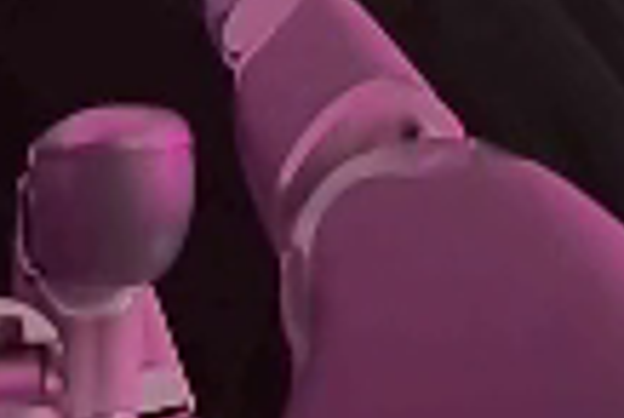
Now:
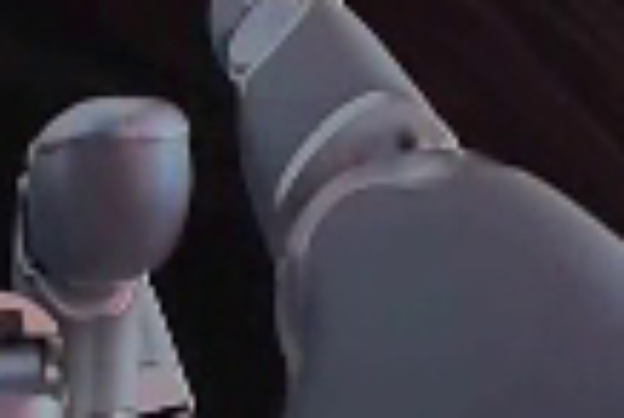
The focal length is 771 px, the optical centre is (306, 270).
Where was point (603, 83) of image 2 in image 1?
[617, 29]
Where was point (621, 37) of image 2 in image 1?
out of view
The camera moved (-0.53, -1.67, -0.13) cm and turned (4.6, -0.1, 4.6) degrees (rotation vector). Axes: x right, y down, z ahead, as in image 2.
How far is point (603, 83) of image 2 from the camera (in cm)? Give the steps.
Match in image 1: (617, 29)
Lens distortion: too large to triangulate
Depth ≈ 168.9 cm
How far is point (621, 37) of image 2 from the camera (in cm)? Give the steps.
Match in image 1: out of view, so can't triangulate
Depth ≈ 189.2 cm
